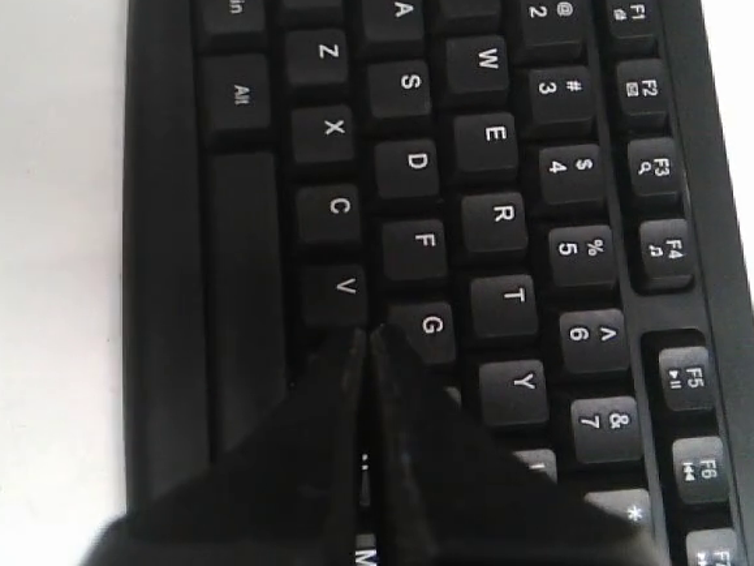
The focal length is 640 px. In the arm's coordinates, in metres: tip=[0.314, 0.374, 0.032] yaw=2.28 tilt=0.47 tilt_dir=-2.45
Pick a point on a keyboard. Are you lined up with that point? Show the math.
Keyboard: pixel (453, 141)
Spot straight below the gripper: (362, 390)
Gap right in the image: about 0.022 m
Gap up in the image: about 0.058 m
Image right, in the arm's axes = (cos(yaw), sin(yaw)) = (cos(2.28), sin(2.28)) = (-0.651, 0.759)
Image up, in the arm's axes = (-sin(yaw), cos(yaw)) = (-0.759, -0.651)
Move = gap right * image right + gap up * image up = 0.022 * (-0.651, 0.759) + 0.058 * (-0.759, -0.651) = (-0.058, -0.021) m
Goal = tip + move = (0.314, 0.374) + (-0.058, -0.021) = (0.256, 0.353) m
Length of the move = sqrt((-0.058)^2 + (-0.021)^2) = 0.062 m
Lined up (within 0.02 m)? 0.062 >= 0.02, so no
